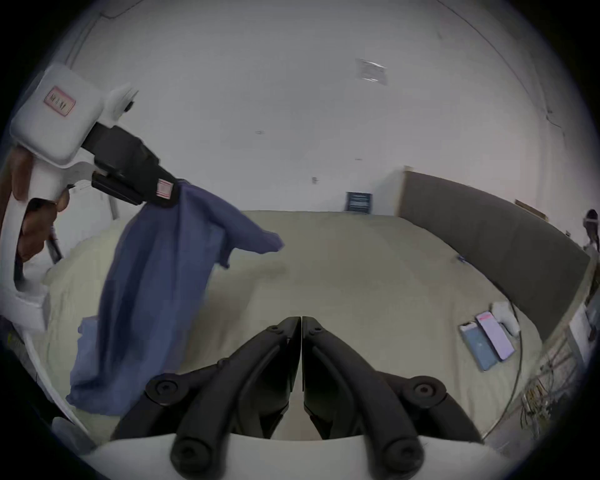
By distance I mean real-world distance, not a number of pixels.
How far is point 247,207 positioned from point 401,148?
3.562 ft

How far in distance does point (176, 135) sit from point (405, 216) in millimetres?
1516

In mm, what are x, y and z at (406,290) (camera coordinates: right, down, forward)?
(281, 133, 406)

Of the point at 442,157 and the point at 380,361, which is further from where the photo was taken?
the point at 442,157

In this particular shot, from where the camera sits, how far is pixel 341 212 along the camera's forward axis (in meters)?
1.028

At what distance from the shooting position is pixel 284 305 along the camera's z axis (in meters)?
0.368

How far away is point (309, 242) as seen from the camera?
0.642 m

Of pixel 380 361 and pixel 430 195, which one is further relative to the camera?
pixel 430 195

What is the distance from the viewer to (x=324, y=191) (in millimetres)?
1061

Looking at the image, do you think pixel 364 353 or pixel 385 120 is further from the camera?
pixel 385 120

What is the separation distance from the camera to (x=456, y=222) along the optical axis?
1.839 feet

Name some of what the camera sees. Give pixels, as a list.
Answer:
- grey headboard (487, 227)
- blue short-sleeved shirt (157, 285)

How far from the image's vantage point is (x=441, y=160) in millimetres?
988

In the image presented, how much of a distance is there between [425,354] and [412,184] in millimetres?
959

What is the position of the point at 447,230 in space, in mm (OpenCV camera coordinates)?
(659, -45, 614)

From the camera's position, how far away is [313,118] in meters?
0.868

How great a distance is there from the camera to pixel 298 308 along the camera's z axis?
36.3 centimetres

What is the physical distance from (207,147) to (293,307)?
102.3cm
